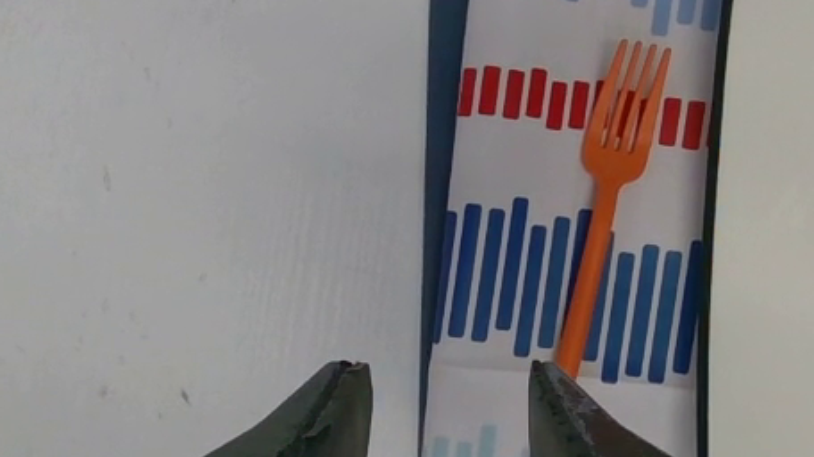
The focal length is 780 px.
- Test item: indicate whether the fork at column 606, row 188 is located left or right of the gripper.
1: left
2: right
- 2
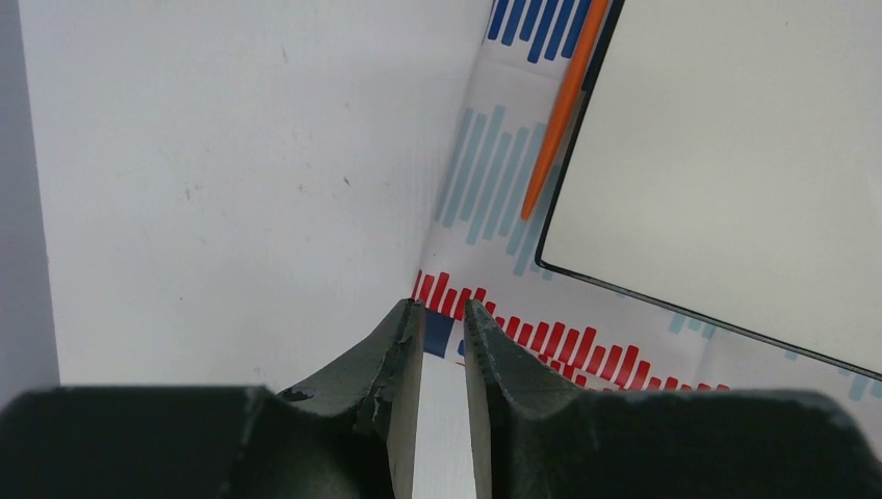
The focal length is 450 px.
- Test item: indicate whether the orange utensil handle at column 556, row 114 is located left or right of the gripper.
1: left
2: right
- 2
